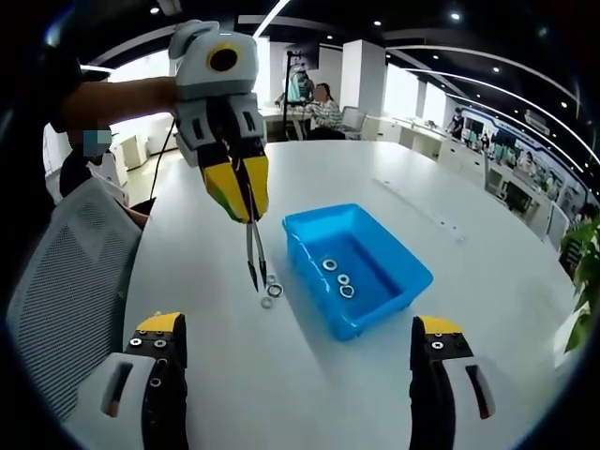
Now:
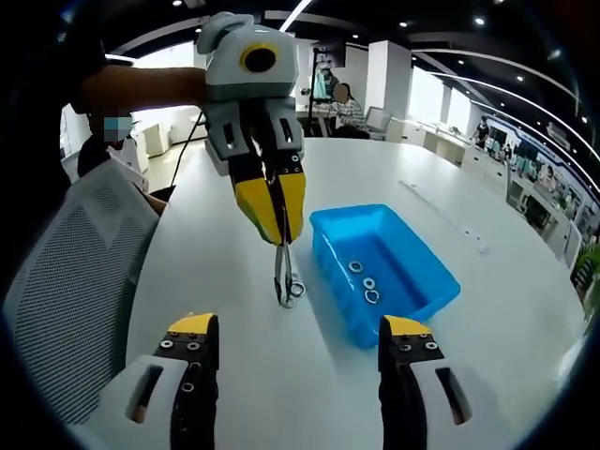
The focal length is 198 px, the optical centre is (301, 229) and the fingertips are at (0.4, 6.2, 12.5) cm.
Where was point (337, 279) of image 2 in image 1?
[312, 278]
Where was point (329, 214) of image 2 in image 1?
[302, 217]
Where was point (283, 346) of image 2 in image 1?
[264, 344]
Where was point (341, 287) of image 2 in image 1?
[317, 285]
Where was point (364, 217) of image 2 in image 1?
[336, 218]
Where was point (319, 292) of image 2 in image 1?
[296, 291]
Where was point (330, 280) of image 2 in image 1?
[306, 279]
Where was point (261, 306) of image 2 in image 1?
[239, 307]
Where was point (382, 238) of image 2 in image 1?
[355, 236]
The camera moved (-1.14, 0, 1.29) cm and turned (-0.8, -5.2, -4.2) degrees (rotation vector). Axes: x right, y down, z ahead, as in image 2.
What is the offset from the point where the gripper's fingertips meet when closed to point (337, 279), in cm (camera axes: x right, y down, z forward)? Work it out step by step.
In image 1: (312, 278)
Lens distortion: too large to triangulate
Depth: about 19.6 cm
Right of the camera: about 3.7 cm
Down from the camera: about 5.2 cm
Offset = (right, down, depth) - fingertips = (3.7, 5.2, 19.6) - (0.4, 6.2, 12.5) = (3.3, -1.0, 7.1) cm
Between the fingers? no
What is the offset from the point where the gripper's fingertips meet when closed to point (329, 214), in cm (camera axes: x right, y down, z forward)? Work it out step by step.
In image 1: (302, 217)
Lens distortion: small
Without the rotation = (302, 217) rotated by (0.8, 5.2, 4.2) degrees = (321, 215)
Shift in x = 321 - 329 = -8 px, too small to triangulate
Depth: about 25.0 cm
Right of the camera = (x - centre x) * depth / focal length = (329 - 301) * 25.0 / 198 = 3.5 cm
Down from the camera = (y - centre y) * depth / focal length = (214 - 229) * 25.0 / 198 = -1.9 cm
Offset = (right, down, depth) - fingertips = (3.5, -1.9, 25.0) - (0.4, 6.2, 12.5) = (3.1, -8.1, 12.5) cm
Between the fingers? no
